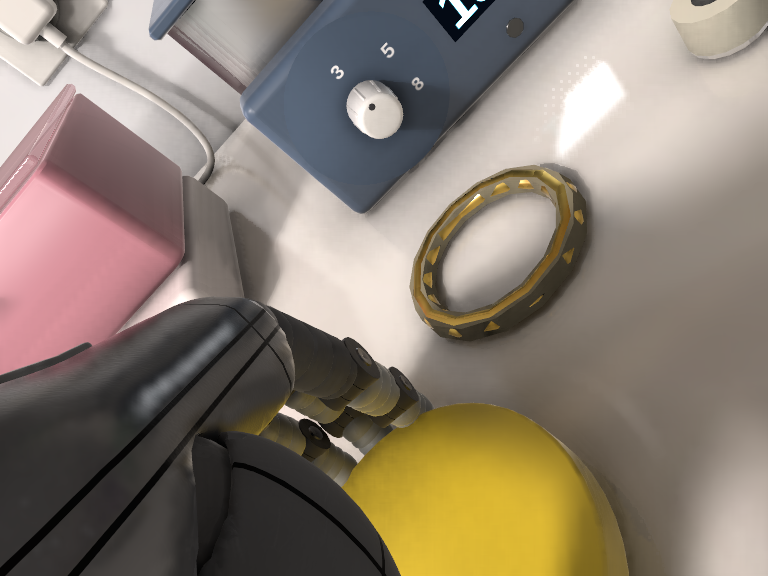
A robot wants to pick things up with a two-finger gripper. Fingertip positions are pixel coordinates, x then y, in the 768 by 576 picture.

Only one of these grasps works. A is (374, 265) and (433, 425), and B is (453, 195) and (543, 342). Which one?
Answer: B

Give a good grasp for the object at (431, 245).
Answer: [[405, 342], [594, 153]]

